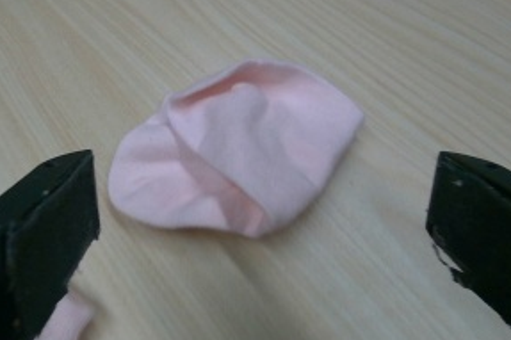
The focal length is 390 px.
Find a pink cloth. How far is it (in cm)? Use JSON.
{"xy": [223, 166], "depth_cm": 15.5}
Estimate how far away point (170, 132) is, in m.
0.180
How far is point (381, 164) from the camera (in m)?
0.183
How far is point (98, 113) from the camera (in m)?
0.201
